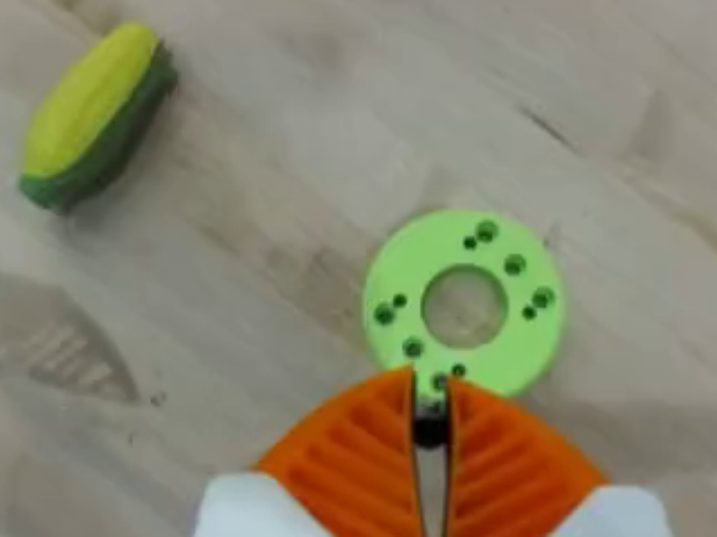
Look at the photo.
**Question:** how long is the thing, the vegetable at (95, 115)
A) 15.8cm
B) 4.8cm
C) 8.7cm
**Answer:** C) 8.7cm

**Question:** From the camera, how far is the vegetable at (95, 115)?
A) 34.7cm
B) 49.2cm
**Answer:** A) 34.7cm

